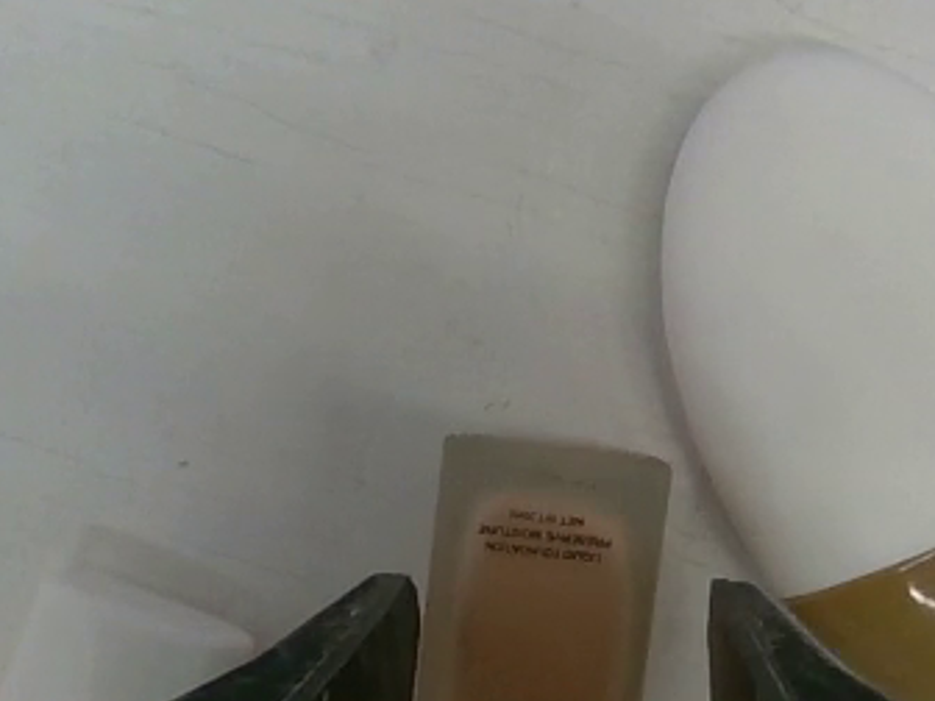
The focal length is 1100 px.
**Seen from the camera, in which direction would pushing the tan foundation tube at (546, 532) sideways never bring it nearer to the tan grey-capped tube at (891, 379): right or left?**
Left.

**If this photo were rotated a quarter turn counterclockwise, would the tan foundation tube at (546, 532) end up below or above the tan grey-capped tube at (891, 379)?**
Below.

